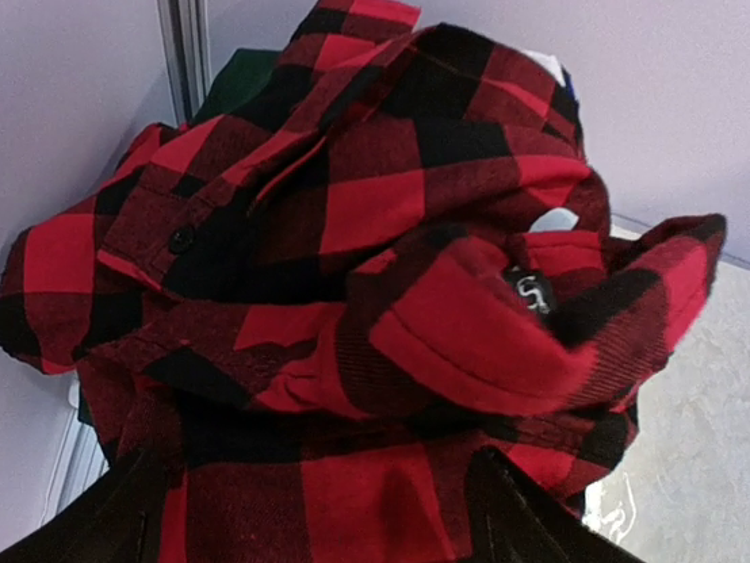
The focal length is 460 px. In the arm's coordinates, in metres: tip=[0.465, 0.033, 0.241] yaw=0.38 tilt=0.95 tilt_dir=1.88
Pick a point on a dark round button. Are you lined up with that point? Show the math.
Dark round button: pixel (183, 237)
Going straight down, the gripper lands at: (302, 474)
Offset right in the picture ≈ -0.047 m
Offset up in the picture ≈ 0.087 m
Picture right, in the arm's axes = (cos(yaw), sin(yaw)) = (cos(0.38), sin(0.38)) = (0.929, 0.371)
Picture up, in the arm's axes = (-sin(yaw), cos(yaw)) = (-0.371, 0.929)
Move = offset right * picture right + offset up * picture up = -0.047 * (0.929, 0.371) + 0.087 * (-0.371, 0.929) = (-0.076, 0.063) m
Goal = tip + move = (0.465, 0.033) + (-0.076, 0.063) = (0.389, 0.096) m
Length of the move = sqrt((-0.076)^2 + 0.063^2) = 0.099 m
Lined up (within 0.02 m)? 0.099 >= 0.02, so no
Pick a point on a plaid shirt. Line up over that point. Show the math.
Plaid shirt: pixel (333, 366)
Going straight down, the gripper lands at: (302, 474)
Offset right in the picture ≈ 0.003 m
Offset up in the picture ≈ 0.024 m
Picture right, in the arm's axes = (cos(yaw), sin(yaw)) = (cos(0.38), sin(0.38)) = (0.929, 0.371)
Picture up, in the arm's axes = (-sin(yaw), cos(yaw)) = (-0.371, 0.929)
Move = offset right * picture right + offset up * picture up = 0.003 * (0.929, 0.371) + 0.024 * (-0.371, 0.929) = (-0.006, 0.023) m
Goal = tip + move = (0.465, 0.033) + (-0.006, 0.023) = (0.459, 0.056) m
Length of the move = sqrt((-0.006)^2 + 0.023^2) = 0.024 m
Lined up before moving (within 0.02 m)? 0.024 >= 0.02, so no
